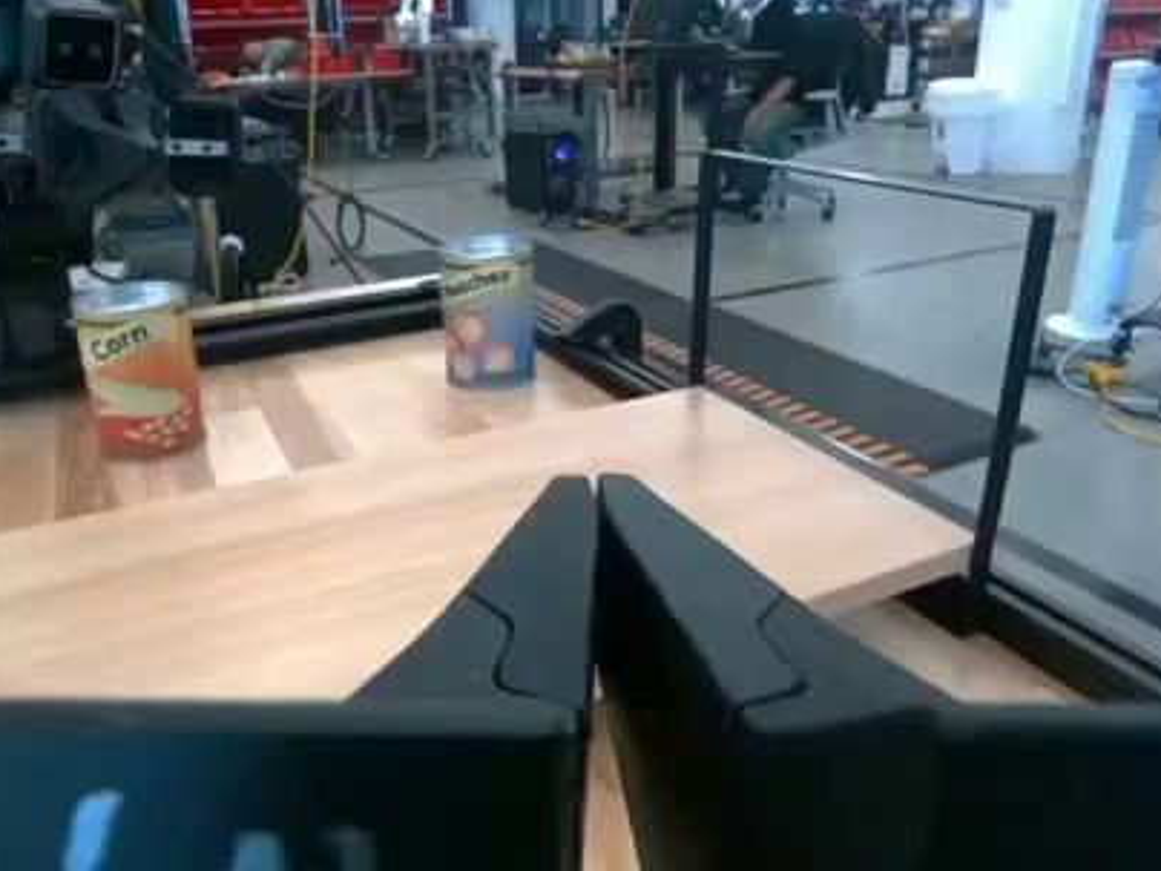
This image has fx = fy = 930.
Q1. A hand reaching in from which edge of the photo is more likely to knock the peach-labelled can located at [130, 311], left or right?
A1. left

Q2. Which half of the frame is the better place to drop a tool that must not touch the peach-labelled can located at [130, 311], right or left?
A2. right

